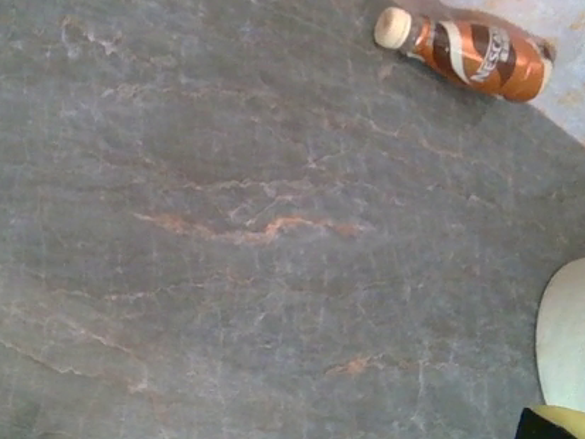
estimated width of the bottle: 0.052 metres
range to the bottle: 0.481 metres
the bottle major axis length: 0.164 metres
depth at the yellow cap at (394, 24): 0.470 metres
